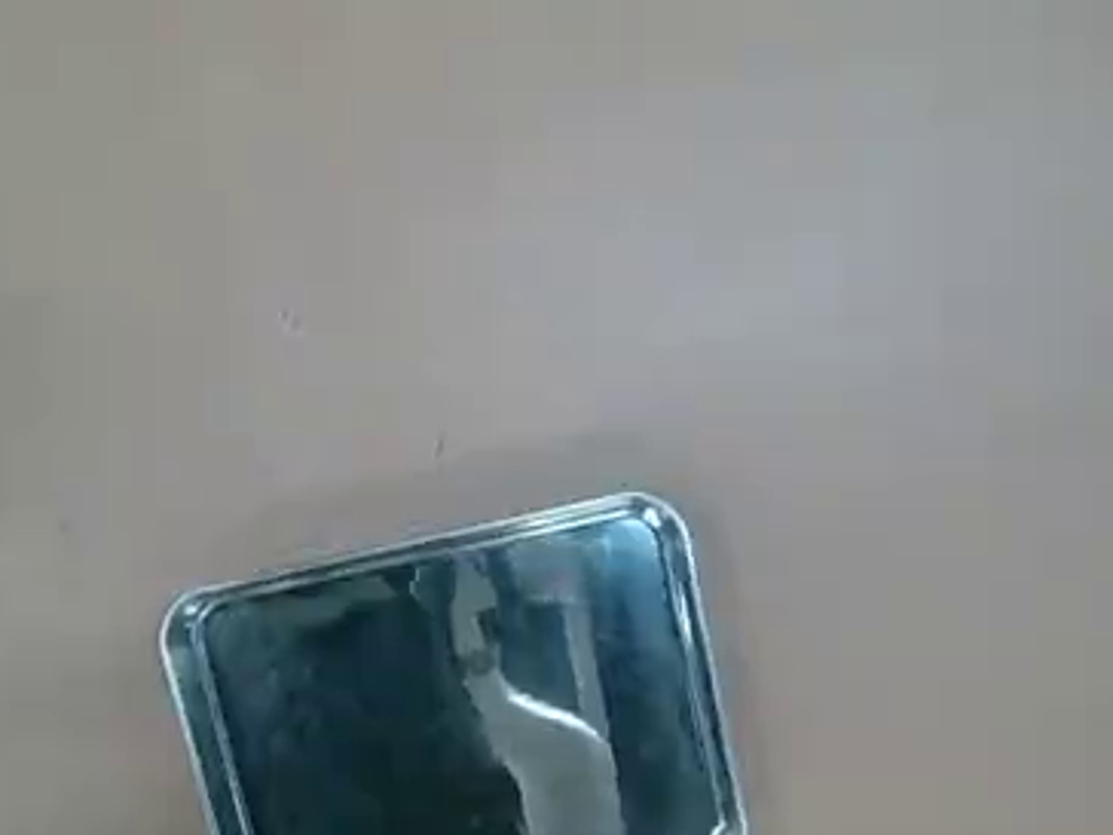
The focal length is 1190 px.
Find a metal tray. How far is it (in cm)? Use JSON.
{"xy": [457, 732], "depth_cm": 59.9}
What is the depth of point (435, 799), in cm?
60.3
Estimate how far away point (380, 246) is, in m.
0.578
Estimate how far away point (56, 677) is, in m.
0.605
